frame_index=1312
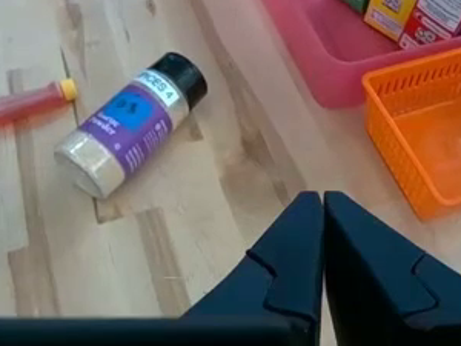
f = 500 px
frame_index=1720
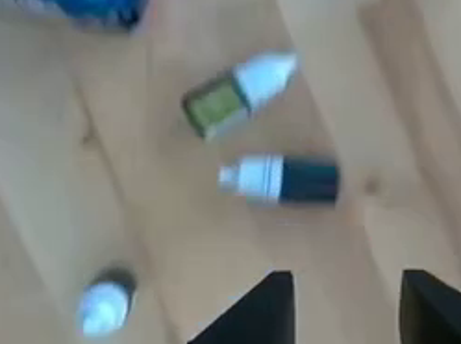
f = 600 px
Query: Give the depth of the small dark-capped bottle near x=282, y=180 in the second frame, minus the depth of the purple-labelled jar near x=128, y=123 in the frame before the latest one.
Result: -3.5 inches.
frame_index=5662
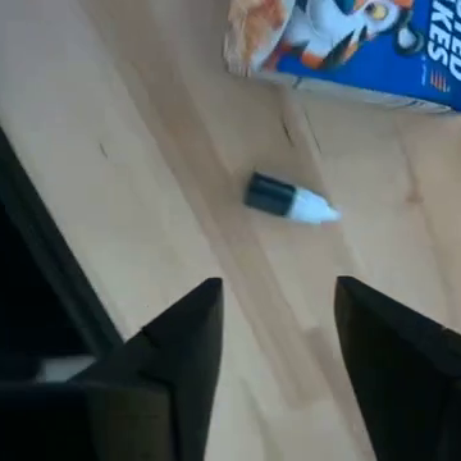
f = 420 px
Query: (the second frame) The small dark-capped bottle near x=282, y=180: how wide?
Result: 0.7 inches.
